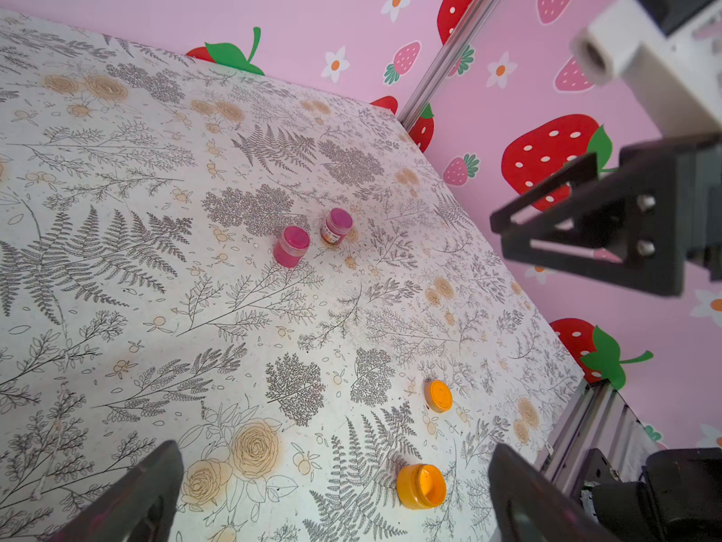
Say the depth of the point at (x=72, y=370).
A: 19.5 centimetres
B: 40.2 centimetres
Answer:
A: 19.5 centimetres
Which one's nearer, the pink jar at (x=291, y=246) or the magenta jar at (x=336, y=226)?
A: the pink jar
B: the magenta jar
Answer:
A: the pink jar
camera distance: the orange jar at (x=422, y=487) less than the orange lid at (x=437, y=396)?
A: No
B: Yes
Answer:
B: Yes
